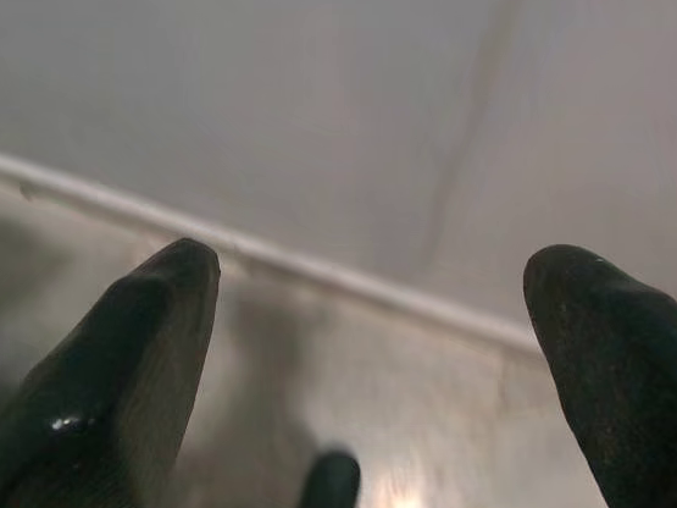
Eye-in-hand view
[INFO] pixel (155, 437) vs pixel (495, 355) nearer: pixel (155, 437)
[INFO] pixel (615, 347) vs pixel (553, 368) nearer: pixel (615, 347)
[INFO] pixel (167, 287) vs pixel (279, 456) nearer: pixel (167, 287)
[INFO] depth to pixel (159, 465) (centimetres): 7.2
[INFO] distance pixel (159, 465) to pixel (615, 347) (centimetres): 6.8
[INFO] Euclidean pixel (167, 287)–pixel (155, 437) (centimetres): 2.1
